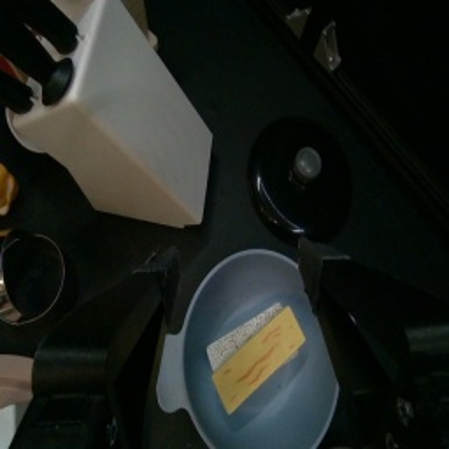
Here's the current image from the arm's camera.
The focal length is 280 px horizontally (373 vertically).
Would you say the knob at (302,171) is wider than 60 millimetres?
Nope.
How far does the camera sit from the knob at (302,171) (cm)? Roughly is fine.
28
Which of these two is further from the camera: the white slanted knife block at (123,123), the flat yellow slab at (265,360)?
flat yellow slab
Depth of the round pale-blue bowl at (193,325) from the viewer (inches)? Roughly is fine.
9
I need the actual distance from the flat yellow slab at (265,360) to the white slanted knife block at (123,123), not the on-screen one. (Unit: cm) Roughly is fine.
17
